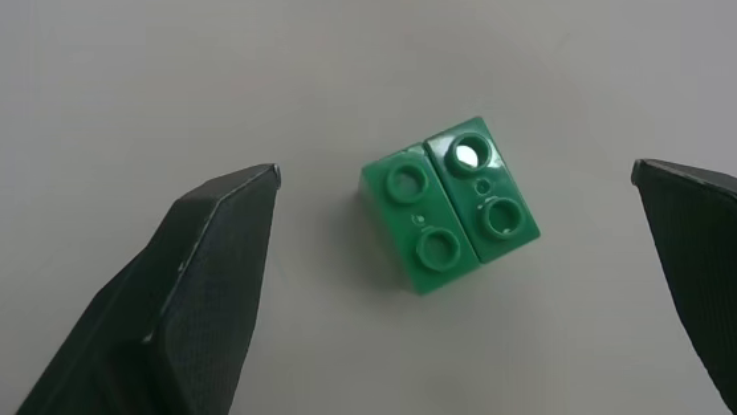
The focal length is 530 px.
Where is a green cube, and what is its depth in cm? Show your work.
Pixel: (496, 218)
Edges: (451, 129), (511, 250)
Apparent size = √((511 − 451)² + (250 − 129)²) = 135 px
True size ≈ 3.5 cm
Distance = focal length × true size ÷ apparent size = 530 × 3.5 ÷ 135 = 13.7 cm
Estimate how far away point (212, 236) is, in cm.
7.0
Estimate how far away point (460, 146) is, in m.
0.139
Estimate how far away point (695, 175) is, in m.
0.085
